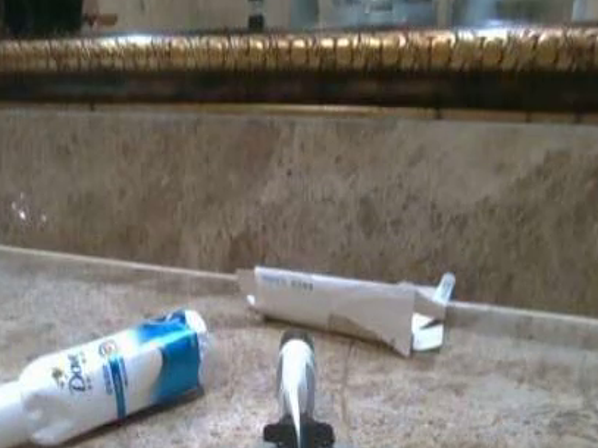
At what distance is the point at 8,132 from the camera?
52.2 cm

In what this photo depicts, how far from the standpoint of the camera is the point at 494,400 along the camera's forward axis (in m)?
0.318

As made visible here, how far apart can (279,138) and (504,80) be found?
193 millimetres

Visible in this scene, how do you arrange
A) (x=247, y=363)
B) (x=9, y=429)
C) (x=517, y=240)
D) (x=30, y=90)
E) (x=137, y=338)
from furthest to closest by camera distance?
(x=30, y=90) > (x=517, y=240) > (x=247, y=363) > (x=137, y=338) > (x=9, y=429)

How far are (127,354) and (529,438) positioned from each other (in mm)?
244

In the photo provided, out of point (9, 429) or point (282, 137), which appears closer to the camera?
point (9, 429)

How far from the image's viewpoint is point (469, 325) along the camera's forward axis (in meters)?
0.408

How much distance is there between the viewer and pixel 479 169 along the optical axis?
1.387 feet

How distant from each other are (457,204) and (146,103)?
308 millimetres

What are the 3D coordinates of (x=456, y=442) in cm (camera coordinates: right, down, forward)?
(9.2, 9.7, 28.0)

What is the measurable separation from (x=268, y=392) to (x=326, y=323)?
3.16 inches

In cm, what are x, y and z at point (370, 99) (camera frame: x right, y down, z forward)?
(6.2, -8.1, 43.4)

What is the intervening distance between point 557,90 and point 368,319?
0.205 m

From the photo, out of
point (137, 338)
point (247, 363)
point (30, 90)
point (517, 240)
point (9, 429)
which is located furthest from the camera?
point (30, 90)

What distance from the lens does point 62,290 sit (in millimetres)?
452

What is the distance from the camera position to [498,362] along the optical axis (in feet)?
1.182

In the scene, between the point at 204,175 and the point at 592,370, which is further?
the point at 204,175

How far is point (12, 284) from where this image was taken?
464mm

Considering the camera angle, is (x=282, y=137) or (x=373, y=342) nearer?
(x=373, y=342)

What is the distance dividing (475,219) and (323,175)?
13.6 cm

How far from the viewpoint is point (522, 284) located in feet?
1.405

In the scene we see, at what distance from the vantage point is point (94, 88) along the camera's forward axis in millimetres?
488

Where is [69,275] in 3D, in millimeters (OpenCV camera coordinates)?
(-241, 40, 485)
